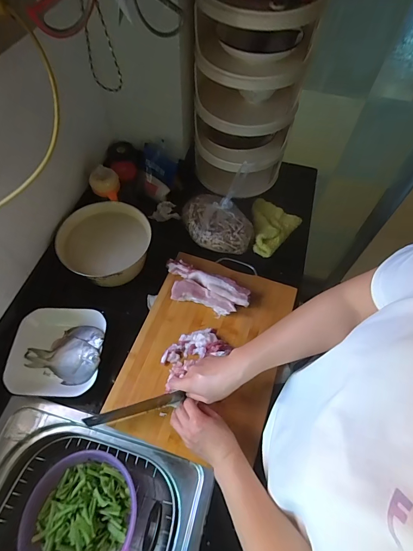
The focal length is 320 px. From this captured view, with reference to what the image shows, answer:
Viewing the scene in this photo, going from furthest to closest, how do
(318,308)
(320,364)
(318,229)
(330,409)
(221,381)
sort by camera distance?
(318,229) > (221,381) > (318,308) > (320,364) > (330,409)

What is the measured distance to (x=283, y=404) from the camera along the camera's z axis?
0.48 meters

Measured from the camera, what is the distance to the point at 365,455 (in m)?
0.26

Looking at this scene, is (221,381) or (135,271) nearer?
(221,381)

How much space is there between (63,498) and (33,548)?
82 mm

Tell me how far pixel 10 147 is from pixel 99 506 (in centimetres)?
69.7

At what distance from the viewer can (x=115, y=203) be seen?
0.75 meters

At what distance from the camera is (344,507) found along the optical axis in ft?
0.82

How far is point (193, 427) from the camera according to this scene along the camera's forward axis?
503 mm

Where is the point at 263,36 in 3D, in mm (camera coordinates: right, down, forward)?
(106, -437, 607)

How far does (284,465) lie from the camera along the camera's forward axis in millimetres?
387

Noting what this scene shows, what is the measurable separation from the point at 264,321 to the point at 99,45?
565mm

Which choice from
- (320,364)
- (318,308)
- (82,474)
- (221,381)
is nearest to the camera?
(320,364)

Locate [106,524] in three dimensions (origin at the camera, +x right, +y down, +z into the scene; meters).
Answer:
(-0.179, 0.447, 0.554)

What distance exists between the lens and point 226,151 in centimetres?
81.6

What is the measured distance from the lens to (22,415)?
59.1 centimetres

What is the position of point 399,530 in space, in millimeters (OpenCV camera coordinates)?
(127, 169, 207)

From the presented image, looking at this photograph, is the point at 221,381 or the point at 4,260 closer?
the point at 221,381

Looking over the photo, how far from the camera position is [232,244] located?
2.533 ft

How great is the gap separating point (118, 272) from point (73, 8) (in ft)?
1.39

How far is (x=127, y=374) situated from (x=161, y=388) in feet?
0.24

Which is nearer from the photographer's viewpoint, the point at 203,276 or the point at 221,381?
the point at 221,381

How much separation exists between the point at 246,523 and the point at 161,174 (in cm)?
77.7
